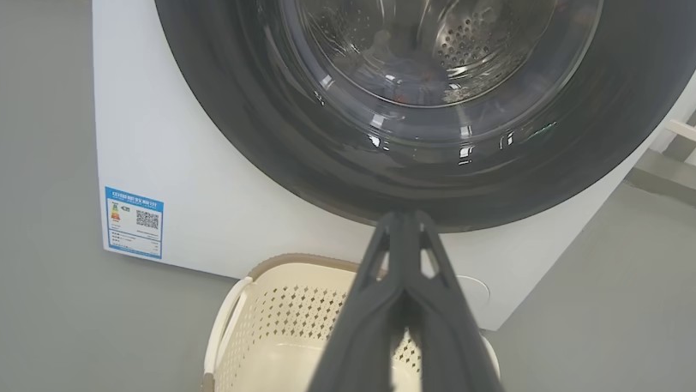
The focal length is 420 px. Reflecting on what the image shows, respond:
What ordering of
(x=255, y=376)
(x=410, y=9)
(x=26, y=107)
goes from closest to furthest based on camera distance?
(x=410, y=9)
(x=255, y=376)
(x=26, y=107)

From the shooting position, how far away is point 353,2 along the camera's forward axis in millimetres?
411

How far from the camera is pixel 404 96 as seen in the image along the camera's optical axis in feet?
1.522

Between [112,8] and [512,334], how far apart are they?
73.4 cm

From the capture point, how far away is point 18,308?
527 millimetres

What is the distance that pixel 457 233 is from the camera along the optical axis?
1.743 ft

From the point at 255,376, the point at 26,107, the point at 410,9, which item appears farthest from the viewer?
the point at 26,107

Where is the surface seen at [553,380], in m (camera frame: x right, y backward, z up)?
(0.344, -0.664, -0.313)

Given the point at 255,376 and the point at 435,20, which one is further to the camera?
the point at 255,376

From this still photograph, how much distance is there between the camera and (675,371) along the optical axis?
0.758m

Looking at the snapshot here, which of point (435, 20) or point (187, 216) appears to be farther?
point (187, 216)

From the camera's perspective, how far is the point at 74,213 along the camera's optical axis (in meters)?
0.645

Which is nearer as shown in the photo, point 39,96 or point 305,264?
point 305,264

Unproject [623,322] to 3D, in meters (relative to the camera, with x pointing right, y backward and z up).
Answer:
(0.595, -0.826, -0.280)

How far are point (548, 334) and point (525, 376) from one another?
0.420 feet

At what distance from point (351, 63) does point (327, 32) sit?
4.0 cm

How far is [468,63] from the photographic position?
437mm

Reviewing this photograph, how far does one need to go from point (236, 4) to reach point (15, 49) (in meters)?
0.738

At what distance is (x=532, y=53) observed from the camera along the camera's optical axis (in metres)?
0.407

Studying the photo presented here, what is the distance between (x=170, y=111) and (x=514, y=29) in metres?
0.377

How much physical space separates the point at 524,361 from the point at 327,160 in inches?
19.78

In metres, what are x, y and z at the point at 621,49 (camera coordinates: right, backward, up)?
(0.253, -0.344, 0.137)

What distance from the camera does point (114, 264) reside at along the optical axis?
60.7 centimetres
